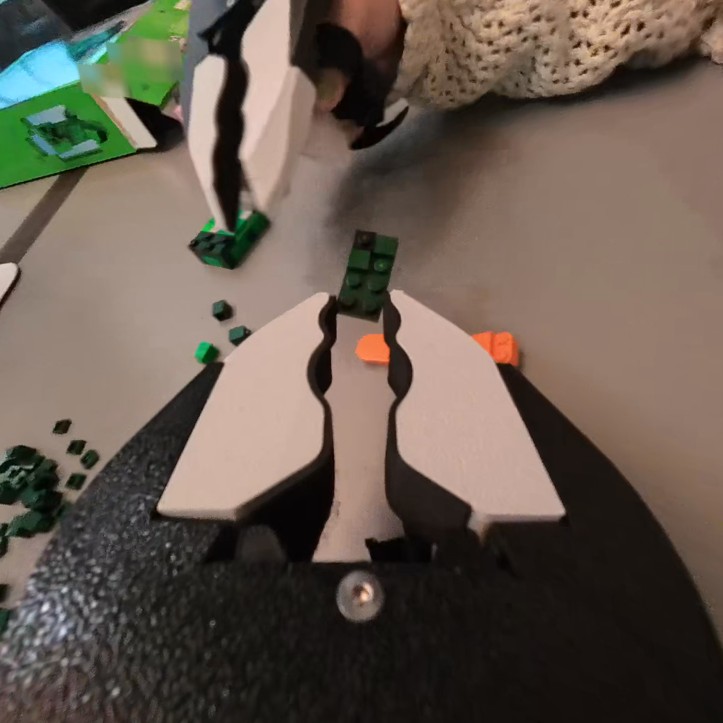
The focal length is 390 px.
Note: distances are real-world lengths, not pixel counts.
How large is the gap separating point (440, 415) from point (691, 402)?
0.403 ft

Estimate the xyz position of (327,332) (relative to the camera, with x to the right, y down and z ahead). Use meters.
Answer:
(-0.010, -0.009, 0.116)

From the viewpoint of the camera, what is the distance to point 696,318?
15.9 cm

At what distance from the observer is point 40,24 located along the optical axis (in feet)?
8.70

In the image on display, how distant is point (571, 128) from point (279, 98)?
0.622 ft

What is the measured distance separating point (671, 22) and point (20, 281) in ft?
1.68

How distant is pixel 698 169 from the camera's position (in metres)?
0.19

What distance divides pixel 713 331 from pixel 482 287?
0.09 m

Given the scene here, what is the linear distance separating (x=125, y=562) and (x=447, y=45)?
0.883ft

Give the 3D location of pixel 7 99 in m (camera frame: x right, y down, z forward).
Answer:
(-0.376, -0.280, 0.384)

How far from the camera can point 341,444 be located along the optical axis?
18.0cm

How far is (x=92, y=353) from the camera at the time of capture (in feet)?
0.86

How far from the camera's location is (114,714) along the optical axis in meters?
0.04

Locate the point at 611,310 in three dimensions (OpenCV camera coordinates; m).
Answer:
(0.110, -0.024, 0.171)

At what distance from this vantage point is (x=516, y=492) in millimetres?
69

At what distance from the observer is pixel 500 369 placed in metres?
0.10

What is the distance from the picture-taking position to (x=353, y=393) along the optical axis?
19.0 centimetres

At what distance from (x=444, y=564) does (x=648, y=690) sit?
2.4cm
